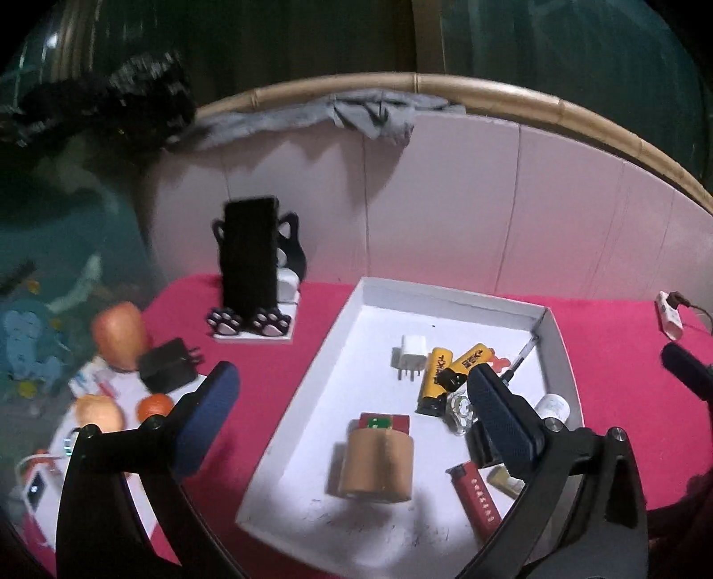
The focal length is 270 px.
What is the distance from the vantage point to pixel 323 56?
1.230 feet

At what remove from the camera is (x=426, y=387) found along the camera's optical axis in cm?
24.5

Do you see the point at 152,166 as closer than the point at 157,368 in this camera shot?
No

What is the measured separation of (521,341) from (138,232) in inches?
23.47

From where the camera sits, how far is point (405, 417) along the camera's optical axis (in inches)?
8.26

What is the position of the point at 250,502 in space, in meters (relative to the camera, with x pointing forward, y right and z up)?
(0.141, -0.072, -0.148)

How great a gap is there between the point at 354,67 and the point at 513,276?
453 millimetres

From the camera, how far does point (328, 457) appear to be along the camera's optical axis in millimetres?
202

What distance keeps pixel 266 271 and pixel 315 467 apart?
0.221m

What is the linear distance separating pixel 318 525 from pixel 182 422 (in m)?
0.165

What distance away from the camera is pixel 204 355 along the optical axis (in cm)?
29.7

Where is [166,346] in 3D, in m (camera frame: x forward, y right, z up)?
(0.255, -0.211, -0.062)

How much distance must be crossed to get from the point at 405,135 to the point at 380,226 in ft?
0.417

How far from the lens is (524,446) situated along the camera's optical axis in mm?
61

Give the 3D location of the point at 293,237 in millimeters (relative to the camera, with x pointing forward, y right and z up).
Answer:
(339, -75, 69)

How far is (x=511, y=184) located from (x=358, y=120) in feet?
0.686

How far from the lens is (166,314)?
0.356 m

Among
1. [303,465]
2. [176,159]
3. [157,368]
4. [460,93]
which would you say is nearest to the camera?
[303,465]

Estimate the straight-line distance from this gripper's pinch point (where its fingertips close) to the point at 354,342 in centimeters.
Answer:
18.8

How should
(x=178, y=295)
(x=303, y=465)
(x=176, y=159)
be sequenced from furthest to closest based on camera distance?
(x=178, y=295)
(x=176, y=159)
(x=303, y=465)

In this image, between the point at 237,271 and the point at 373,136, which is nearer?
the point at 373,136

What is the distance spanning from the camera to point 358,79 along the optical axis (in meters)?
0.275

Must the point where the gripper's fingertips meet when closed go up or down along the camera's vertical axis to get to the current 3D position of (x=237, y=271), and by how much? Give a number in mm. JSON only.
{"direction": "up", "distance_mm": 60}

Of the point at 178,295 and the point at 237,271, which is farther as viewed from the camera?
the point at 178,295

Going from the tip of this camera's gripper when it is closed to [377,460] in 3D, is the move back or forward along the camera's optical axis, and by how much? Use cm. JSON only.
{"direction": "forward", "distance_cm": 2.7}

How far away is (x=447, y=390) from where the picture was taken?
0.237 meters

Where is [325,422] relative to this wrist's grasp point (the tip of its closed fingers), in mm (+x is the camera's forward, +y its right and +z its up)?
(102, -25, -85)
